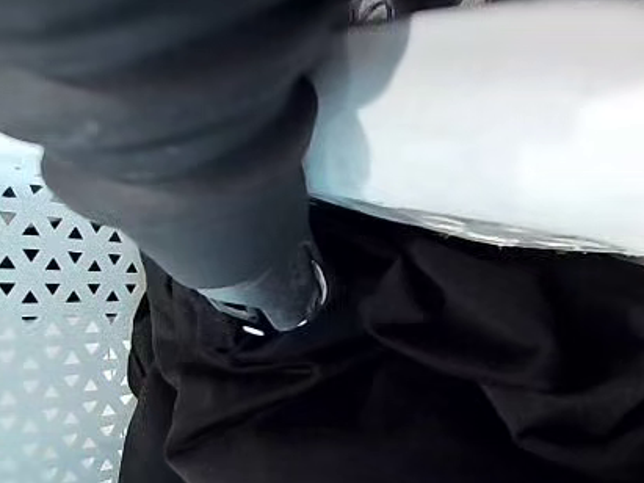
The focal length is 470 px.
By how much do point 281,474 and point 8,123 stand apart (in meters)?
0.096

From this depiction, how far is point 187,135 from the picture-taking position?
0.065 meters

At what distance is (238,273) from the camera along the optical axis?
0.316 feet

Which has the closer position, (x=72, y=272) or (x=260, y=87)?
(x=260, y=87)

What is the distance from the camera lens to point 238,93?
0.062m

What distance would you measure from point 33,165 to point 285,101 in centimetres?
14.1

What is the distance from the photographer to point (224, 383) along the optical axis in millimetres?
129

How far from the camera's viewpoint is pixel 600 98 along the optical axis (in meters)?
0.060

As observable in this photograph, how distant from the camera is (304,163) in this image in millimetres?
84

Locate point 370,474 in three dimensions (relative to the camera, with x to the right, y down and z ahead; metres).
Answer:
(0.012, 0.056, 0.112)

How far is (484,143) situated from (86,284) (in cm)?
17.6

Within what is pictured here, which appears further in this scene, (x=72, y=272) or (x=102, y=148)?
(x=72, y=272)

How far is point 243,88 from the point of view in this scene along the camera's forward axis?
6.2 cm

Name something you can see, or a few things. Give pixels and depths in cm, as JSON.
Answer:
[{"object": "black garment", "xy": [441, 455], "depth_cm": 10.9}]

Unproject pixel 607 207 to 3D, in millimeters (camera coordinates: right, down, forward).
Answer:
(41, -5, 66)

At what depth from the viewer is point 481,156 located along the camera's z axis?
0.070m

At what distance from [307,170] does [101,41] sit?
44 millimetres

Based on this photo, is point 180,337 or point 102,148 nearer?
point 102,148
